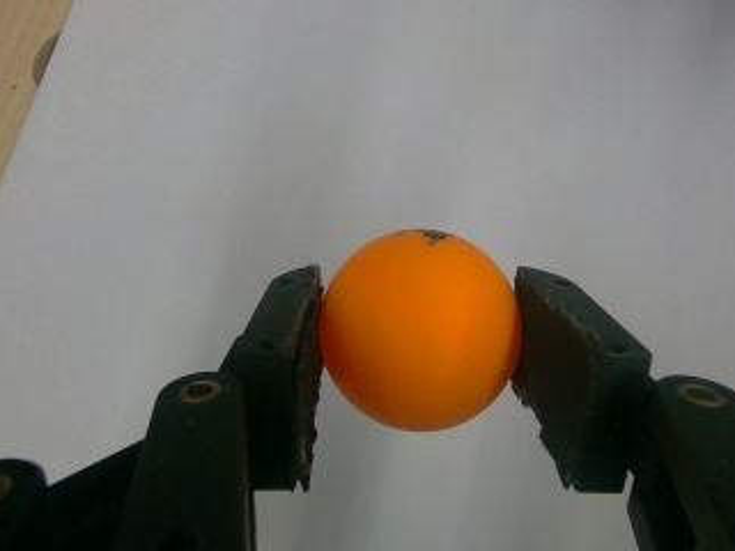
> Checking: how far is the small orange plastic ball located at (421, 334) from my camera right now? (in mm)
77
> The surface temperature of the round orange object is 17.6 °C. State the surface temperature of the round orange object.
The surface temperature of the round orange object is 17.6 °C.
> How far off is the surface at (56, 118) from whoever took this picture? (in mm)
301
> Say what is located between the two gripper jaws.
An orange ball is between the two gripper jaws.
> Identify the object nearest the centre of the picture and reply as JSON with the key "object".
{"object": "orange ball"}
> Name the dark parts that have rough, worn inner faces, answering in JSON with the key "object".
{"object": "gripper jaws"}
